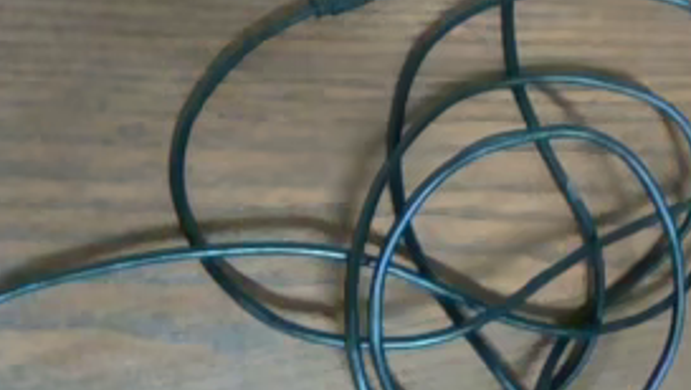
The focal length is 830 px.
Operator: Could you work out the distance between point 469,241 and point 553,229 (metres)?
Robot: About 0.037 meters
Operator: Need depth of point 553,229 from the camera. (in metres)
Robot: About 0.327 meters
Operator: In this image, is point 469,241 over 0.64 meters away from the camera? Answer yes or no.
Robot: No
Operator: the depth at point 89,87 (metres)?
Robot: About 0.296 meters
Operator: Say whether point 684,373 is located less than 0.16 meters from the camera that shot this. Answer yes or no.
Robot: No
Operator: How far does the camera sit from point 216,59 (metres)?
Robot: About 0.307 meters
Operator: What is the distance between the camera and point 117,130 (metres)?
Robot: About 0.295 meters
